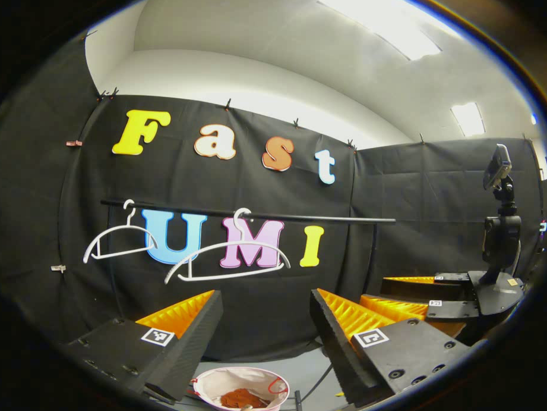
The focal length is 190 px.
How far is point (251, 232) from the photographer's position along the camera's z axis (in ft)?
3.224

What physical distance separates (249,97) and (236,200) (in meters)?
1.257

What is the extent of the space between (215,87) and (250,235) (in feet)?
5.034

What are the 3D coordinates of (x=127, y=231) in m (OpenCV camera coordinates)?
(-0.734, 0.151, 0.744)

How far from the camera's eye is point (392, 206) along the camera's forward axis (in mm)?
1033

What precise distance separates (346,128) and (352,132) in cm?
8.1

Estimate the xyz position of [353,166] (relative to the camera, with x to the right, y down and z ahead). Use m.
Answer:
(0.568, -0.315, 1.244)

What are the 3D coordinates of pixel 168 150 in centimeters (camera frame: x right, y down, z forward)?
(-55.0, -33.3, 85.8)

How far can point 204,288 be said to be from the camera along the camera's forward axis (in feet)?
2.841

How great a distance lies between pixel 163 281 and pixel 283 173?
97.3 centimetres

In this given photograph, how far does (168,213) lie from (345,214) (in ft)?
3.314

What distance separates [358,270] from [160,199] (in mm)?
1299

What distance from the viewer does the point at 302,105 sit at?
1749 mm

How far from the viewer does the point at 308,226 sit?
1.081m

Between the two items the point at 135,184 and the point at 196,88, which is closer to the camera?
the point at 135,184

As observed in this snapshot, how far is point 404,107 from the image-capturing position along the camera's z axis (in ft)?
5.569

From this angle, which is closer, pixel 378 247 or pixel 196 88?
pixel 378 247

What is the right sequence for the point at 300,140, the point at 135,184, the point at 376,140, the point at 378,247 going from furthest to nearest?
the point at 376,140, the point at 300,140, the point at 378,247, the point at 135,184

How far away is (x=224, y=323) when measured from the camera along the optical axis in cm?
90.5

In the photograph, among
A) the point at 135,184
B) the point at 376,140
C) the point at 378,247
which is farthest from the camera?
the point at 376,140

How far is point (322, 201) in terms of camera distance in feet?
3.787

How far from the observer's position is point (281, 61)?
167.1cm

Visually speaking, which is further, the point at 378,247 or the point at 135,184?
the point at 378,247
